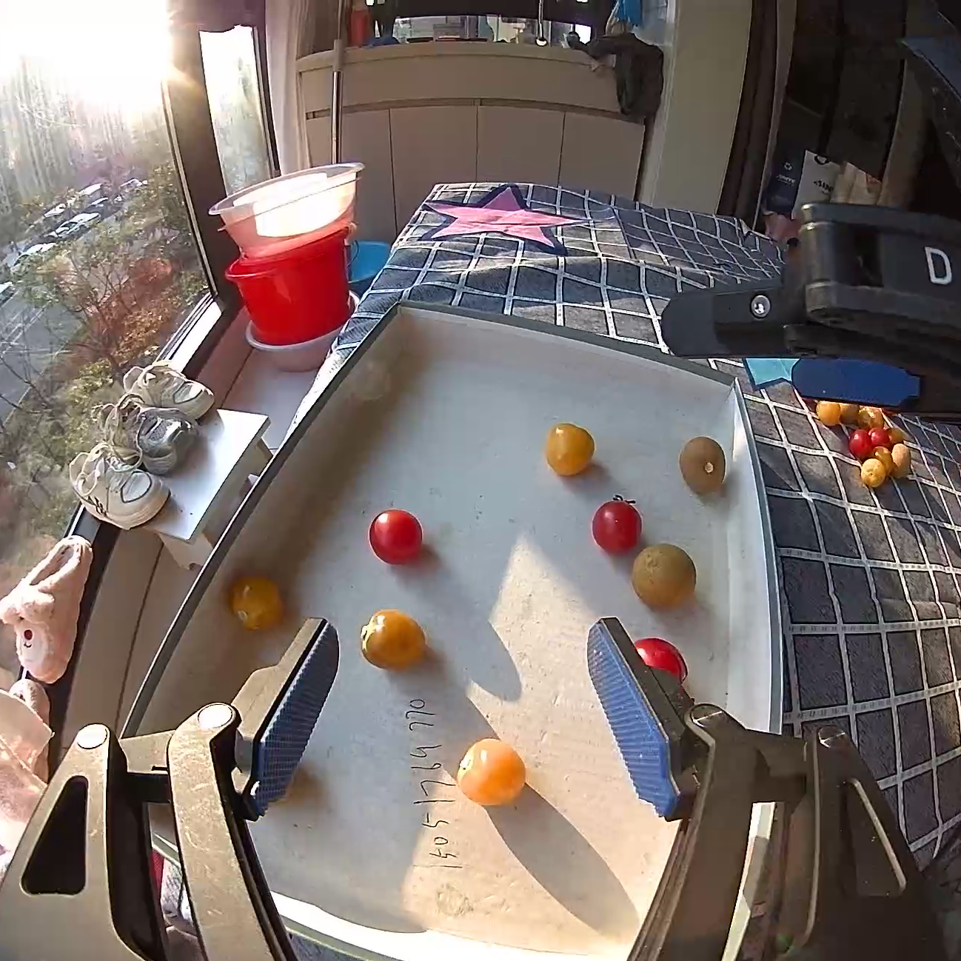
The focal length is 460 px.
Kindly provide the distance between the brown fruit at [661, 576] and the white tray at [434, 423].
13.8 cm

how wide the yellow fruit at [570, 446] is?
2.3 cm

